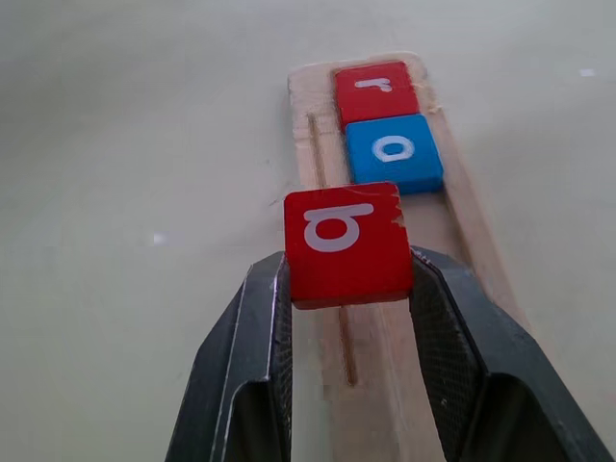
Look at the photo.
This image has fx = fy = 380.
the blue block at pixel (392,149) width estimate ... 2.9 centimetres
